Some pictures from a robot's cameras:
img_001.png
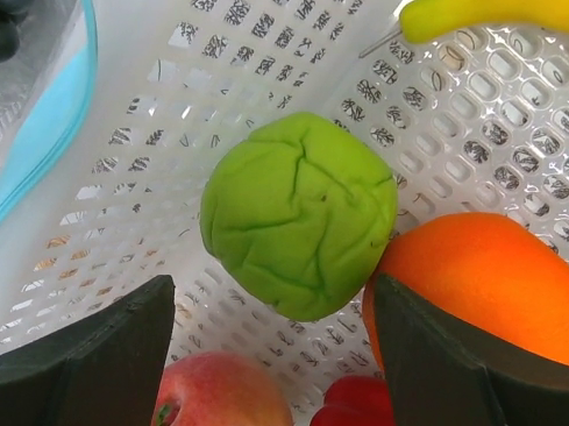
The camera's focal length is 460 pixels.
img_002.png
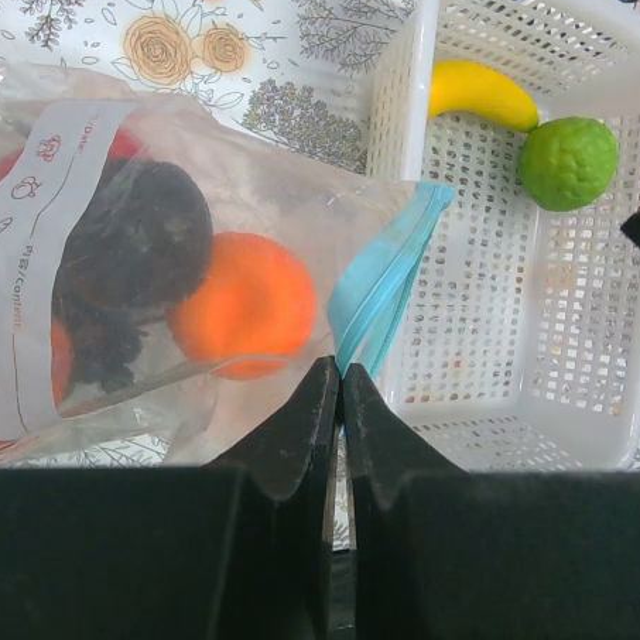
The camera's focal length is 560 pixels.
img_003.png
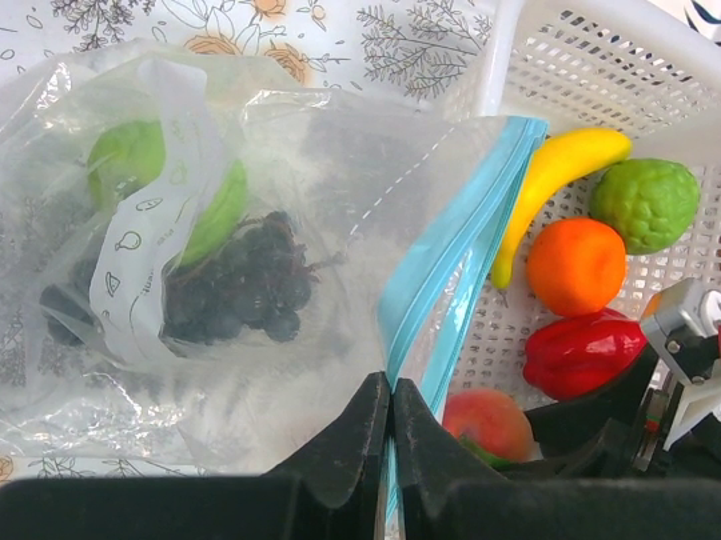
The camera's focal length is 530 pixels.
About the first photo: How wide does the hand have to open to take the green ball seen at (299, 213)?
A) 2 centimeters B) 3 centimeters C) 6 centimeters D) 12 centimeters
C)
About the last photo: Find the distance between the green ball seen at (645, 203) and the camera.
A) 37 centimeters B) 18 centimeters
A)
